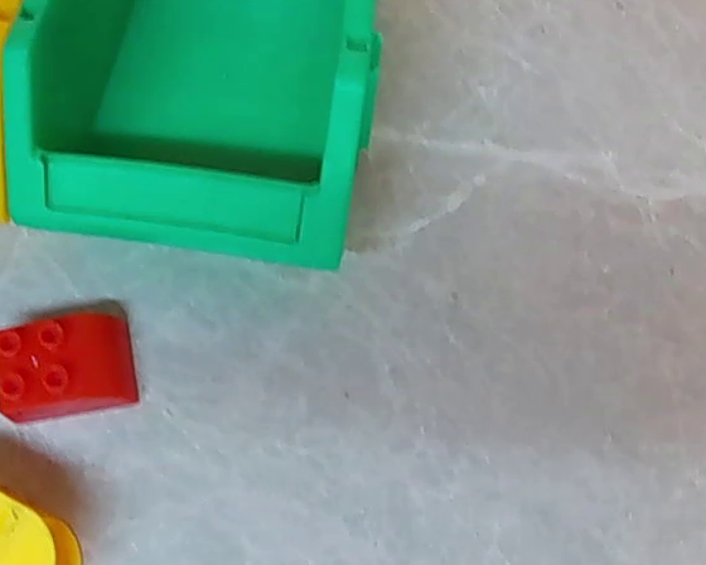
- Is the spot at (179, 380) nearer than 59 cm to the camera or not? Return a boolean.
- True
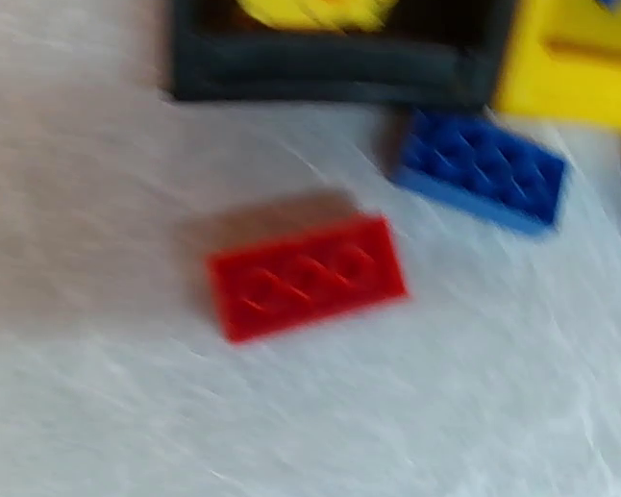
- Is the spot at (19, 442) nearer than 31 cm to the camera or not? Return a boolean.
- True
